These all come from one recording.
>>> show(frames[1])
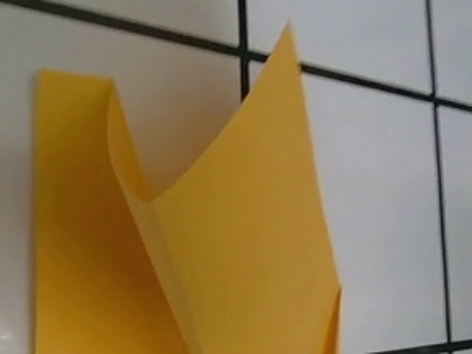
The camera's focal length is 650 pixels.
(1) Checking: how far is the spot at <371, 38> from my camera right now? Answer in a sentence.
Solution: The depth is 25.0 cm.
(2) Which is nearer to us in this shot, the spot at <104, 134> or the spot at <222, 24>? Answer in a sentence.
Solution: Pretty sure it's the spot at <104, 134>.
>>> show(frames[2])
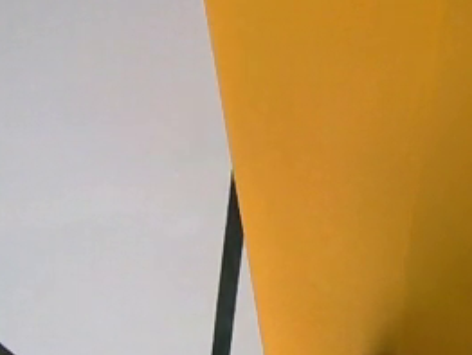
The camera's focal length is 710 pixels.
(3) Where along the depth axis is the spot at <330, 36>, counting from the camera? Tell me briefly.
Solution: Roughly 8.9 cm from the viewpoint.
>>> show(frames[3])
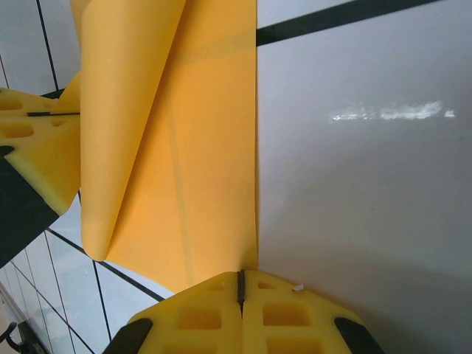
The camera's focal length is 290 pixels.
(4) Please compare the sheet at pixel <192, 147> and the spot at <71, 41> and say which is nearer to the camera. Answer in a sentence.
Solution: The sheet at pixel <192, 147> is nearer.
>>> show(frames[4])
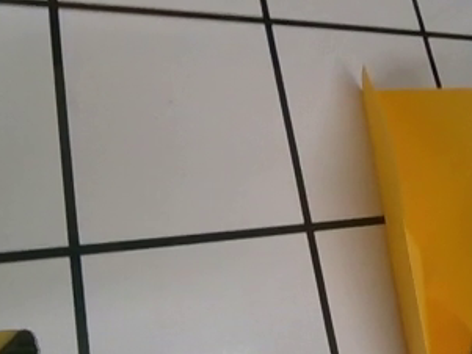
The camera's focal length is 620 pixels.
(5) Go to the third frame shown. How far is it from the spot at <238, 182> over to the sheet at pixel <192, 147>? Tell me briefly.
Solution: Straight line: 2.1 cm.
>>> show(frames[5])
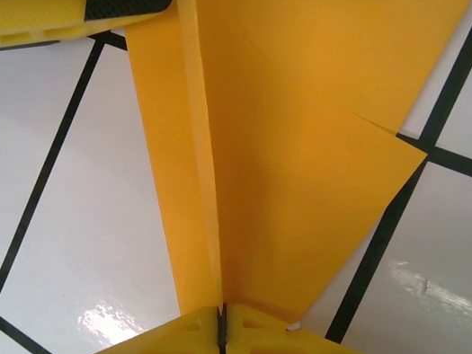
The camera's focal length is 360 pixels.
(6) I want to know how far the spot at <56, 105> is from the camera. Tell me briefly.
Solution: Approximately 11.5 cm.
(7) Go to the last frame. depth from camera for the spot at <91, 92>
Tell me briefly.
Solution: Somewhere near 11.2 cm.
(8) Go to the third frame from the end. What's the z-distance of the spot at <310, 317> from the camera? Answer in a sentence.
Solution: I'd say 6.4 cm.
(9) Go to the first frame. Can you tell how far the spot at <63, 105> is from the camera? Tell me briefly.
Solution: 16.7 cm or so.
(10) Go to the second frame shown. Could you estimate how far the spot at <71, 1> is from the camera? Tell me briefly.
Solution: Around 13.2 cm.
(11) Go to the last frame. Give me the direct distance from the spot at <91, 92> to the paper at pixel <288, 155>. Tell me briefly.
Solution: Approximately 6.6 cm.
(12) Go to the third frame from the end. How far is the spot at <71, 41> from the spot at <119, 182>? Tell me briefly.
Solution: Best guess: 7.9 cm.
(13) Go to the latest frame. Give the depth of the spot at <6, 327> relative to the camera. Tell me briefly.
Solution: Looks like 10.9 cm.
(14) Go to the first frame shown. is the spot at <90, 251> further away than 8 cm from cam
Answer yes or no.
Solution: yes
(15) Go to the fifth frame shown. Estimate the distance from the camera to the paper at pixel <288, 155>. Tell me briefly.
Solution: Somewhere near 9.2 cm.
